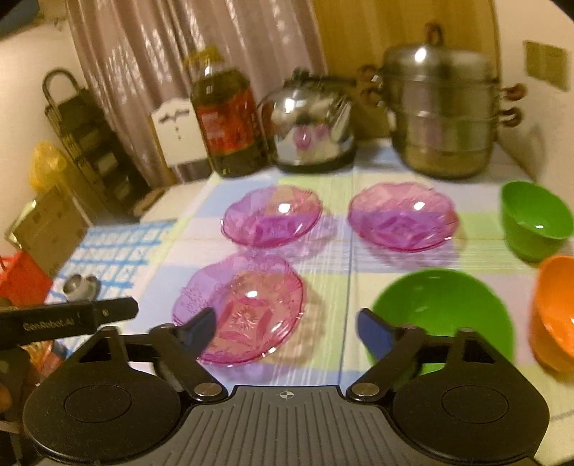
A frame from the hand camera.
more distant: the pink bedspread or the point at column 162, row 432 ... no pink bedspread in this image
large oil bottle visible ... 1
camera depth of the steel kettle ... 56 cm
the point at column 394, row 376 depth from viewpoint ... 6 cm
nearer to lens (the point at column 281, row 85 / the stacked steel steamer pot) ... the stacked steel steamer pot
